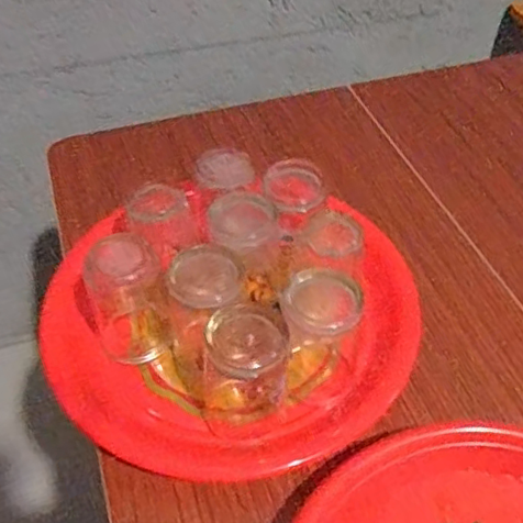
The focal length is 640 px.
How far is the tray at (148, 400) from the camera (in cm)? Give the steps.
Endpoints: (38, 334), (422, 334)
Actual size ≈ 25.9 cm
Size in pixels = 422 - 38 = 384 px
Distance from the camera = focal length · actual size / size in pixels = 640 · 25.9 / 384 = 43.2 cm
